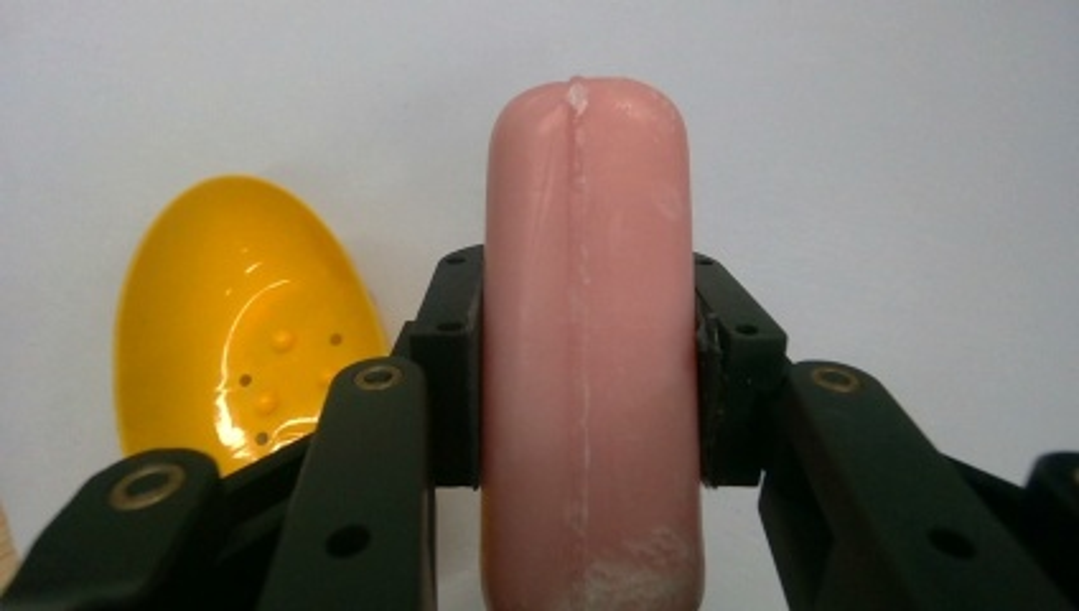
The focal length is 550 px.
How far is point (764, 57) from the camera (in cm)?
26.3
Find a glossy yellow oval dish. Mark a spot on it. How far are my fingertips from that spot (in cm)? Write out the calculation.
Where the fingertips would meet: pixel (564, 281), depth ≈ 10.8 cm
Glossy yellow oval dish: pixel (243, 332), depth ≈ 18.2 cm
Ahead = object depth − fingertip depth = 18.2 − 10.8 = 7.4 cm
Right of the fingertips ≈ -10.3 cm
Down from the fingertips ≈ 1.3 cm
Distance = √(ahead² + right² + down²) = √(7.4² + (-10.3)² + 1.3²) = 12.7 cm
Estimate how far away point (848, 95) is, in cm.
25.6
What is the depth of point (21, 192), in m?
0.222
